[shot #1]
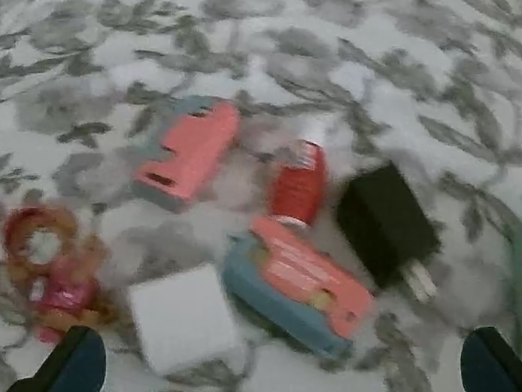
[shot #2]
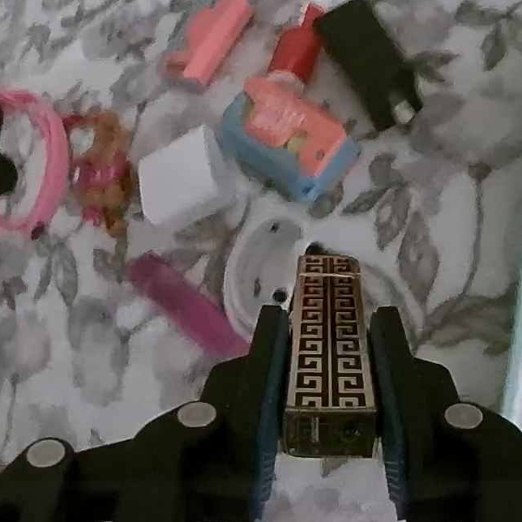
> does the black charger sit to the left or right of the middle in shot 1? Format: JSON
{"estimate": "right"}
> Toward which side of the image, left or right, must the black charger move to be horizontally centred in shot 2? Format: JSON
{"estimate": "left"}
